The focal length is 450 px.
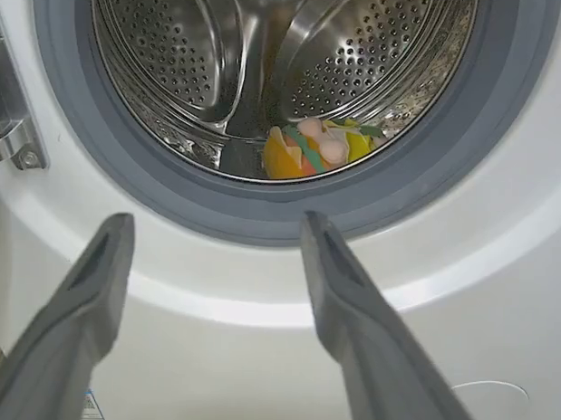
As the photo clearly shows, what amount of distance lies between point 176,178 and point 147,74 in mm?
366

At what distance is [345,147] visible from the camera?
0.553 m

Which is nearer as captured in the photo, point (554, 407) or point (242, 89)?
point (554, 407)

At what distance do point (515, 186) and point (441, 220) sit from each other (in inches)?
2.35

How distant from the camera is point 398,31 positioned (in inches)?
26.29

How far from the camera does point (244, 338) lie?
1.410ft

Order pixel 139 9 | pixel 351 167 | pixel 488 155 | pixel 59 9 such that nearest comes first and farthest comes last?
pixel 59 9, pixel 488 155, pixel 351 167, pixel 139 9

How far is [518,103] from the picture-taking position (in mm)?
327

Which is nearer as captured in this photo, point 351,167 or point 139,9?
point 351,167

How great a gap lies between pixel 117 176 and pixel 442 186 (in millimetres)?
257

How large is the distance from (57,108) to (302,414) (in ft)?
1.352

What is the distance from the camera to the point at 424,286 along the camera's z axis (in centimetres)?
41.1

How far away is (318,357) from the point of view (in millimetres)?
449

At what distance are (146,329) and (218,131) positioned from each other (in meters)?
0.403

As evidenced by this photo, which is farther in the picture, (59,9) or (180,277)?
(180,277)

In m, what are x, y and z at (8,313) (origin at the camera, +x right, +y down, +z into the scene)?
(-0.266, 0.103, 0.403)

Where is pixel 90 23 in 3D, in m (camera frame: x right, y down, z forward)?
(-0.139, -0.136, 0.304)

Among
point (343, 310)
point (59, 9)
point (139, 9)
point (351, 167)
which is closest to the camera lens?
point (343, 310)

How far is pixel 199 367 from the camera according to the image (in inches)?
17.98

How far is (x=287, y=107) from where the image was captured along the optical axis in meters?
0.732

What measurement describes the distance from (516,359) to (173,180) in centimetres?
37.4

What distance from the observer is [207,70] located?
0.690 meters

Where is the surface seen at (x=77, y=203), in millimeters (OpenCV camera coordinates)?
(-173, -5, 359)
